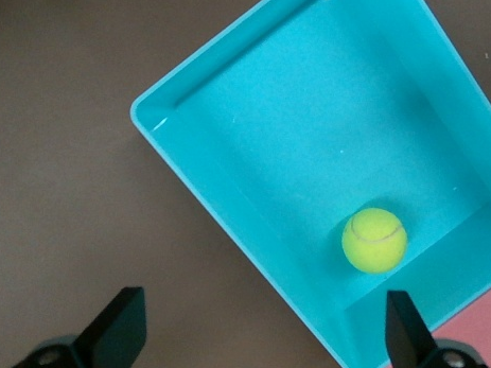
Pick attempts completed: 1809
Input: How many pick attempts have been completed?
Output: 1809 pick attempts have been completed.
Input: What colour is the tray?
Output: Bright turquoise blue.
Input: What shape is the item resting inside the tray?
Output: It is round, like a sphere.
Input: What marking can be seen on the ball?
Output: It has a pale curved seam line running across it.
Input: Please report the left/right offset of the ball seen at [375, 240] from the gripper.
Output: Close to 91 mm right.
